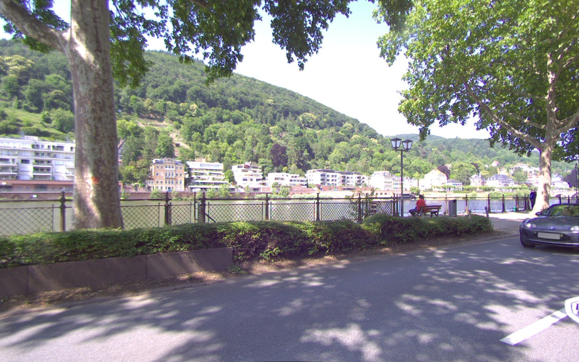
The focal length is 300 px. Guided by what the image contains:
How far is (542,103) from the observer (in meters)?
18.5

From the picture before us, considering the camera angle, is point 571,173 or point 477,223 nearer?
point 477,223

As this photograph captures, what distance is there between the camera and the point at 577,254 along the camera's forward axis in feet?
23.0

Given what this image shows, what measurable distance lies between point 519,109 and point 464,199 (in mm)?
12751

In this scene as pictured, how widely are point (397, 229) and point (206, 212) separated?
5.93 meters

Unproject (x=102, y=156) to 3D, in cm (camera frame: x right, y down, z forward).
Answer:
(-380, -52, 595)

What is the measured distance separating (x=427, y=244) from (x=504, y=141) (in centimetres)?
3391

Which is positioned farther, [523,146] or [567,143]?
[567,143]

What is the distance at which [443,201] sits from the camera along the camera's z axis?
64.7 ft

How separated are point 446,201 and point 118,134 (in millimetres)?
19678

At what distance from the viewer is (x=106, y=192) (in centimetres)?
603

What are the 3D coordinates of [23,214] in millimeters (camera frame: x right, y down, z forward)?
(-6594, 745, 7288)

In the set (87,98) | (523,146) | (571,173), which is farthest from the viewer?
(523,146)

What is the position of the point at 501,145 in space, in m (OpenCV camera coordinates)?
(24.52, -4.28, 34.78)

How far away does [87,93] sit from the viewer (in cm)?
572

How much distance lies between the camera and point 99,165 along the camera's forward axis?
594 centimetres

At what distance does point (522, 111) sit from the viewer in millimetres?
26845

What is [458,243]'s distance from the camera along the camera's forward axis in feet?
28.3

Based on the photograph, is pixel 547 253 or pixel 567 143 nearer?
pixel 547 253

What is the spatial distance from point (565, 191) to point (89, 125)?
40.5m

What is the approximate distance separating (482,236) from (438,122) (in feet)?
60.3

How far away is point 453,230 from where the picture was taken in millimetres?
9645

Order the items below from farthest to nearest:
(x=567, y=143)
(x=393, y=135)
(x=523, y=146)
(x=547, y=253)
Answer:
(x=567, y=143) → (x=523, y=146) → (x=393, y=135) → (x=547, y=253)
